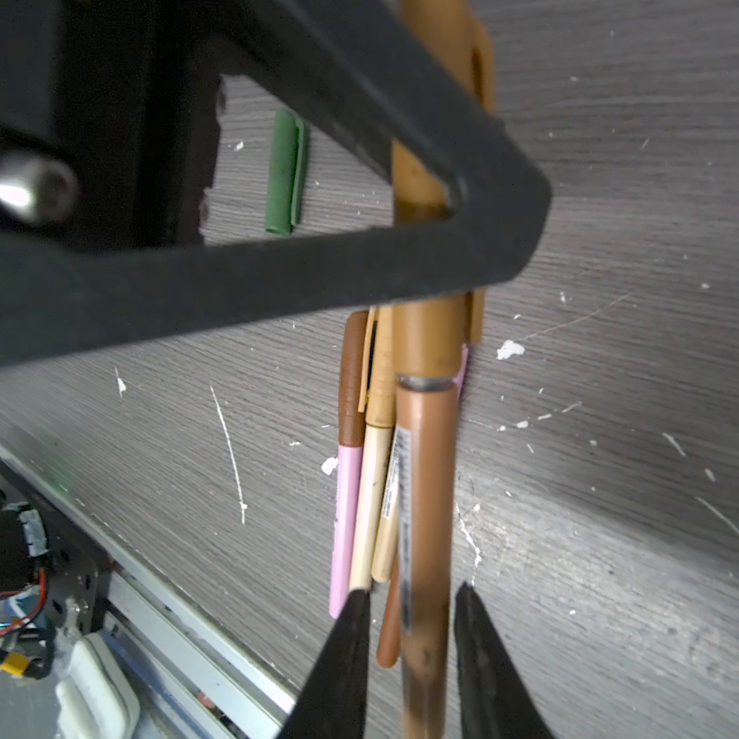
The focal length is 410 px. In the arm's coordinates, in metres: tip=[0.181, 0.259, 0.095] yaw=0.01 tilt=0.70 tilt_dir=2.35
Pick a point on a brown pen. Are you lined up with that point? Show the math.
Brown pen: pixel (424, 485)
Spot straight below the gripper: (410, 610)
Offset right in the image ~ 0.009 m
Offset up in the image ~ 0.030 m
Image right, in the arm's axes = (cos(yaw), sin(yaw)) = (cos(0.01), sin(0.01)) = (1.000, 0.010)
Image up, in the arm's axes = (-sin(yaw), cos(yaw)) = (-0.010, 1.000)
Move = offset right * image right + offset up * image up = 0.009 * (1.000, 0.010) + 0.030 * (-0.010, 1.000) = (0.009, 0.030) m
New position = tip + move = (0.181, 0.259) + (0.009, 0.030) = (0.190, 0.289) m
Length of the move = sqrt(0.009**2 + 0.030**2) = 0.031 m
Lined up (within 0.02 m)? 0.031 >= 0.02, so no
